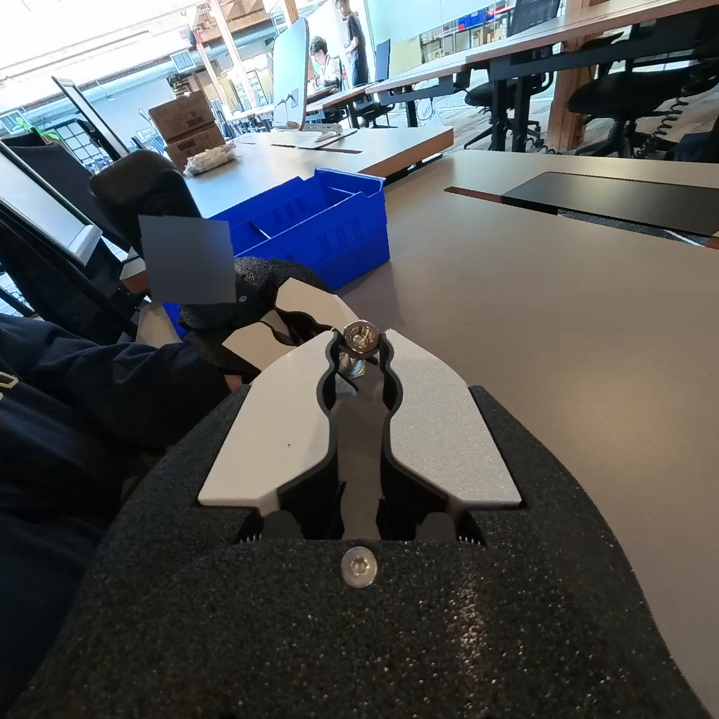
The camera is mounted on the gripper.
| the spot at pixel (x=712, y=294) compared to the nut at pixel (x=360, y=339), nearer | the nut at pixel (x=360, y=339) |
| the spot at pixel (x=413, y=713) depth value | 3.6 cm |
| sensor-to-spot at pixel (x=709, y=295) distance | 24.4 cm |
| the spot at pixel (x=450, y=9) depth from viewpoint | 385.8 cm |
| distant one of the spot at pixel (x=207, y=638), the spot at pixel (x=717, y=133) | the spot at pixel (x=717, y=133) |
